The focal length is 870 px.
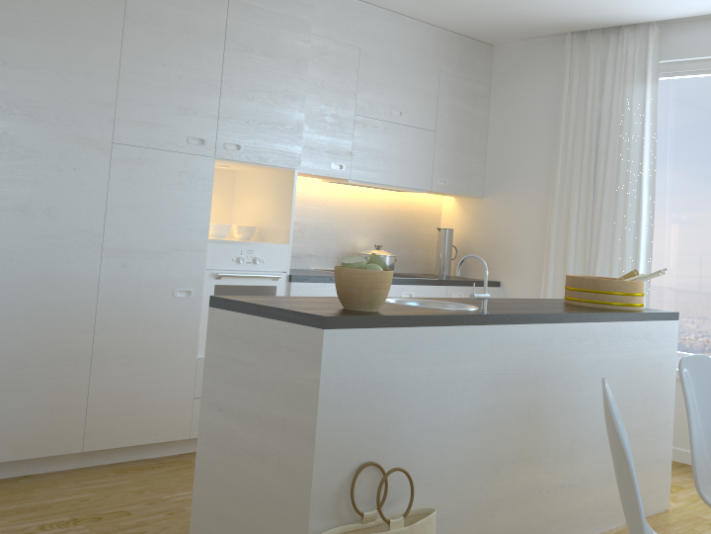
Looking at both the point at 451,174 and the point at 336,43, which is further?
the point at 451,174

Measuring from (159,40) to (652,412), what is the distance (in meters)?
2.98

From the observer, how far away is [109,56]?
405 centimetres

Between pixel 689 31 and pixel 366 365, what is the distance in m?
3.75

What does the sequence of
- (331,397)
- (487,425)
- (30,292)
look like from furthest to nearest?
1. (30,292)
2. (487,425)
3. (331,397)

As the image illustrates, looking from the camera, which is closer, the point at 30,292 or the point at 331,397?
the point at 331,397

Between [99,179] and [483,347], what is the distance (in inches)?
78.1

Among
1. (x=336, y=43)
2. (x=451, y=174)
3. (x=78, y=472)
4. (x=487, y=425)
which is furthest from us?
(x=451, y=174)

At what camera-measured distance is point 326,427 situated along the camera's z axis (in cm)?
274

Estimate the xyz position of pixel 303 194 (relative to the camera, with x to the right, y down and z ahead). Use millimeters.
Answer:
(-344, -481, 5775)

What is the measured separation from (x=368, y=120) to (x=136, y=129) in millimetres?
1843

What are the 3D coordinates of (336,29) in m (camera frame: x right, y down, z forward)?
(-0.12, -1.48, 5.33)

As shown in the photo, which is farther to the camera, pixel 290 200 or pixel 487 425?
pixel 290 200

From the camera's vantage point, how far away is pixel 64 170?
3949 millimetres

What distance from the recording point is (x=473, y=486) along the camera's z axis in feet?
10.8

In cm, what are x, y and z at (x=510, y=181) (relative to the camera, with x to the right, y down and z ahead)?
(112, -62, 635)

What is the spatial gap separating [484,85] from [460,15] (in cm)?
87

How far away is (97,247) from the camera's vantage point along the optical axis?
410cm

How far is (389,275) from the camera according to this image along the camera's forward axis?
9.82 feet

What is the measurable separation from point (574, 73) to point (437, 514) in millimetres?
3720

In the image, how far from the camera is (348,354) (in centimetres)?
279

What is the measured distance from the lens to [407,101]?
585 centimetres

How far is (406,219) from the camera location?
6514 mm
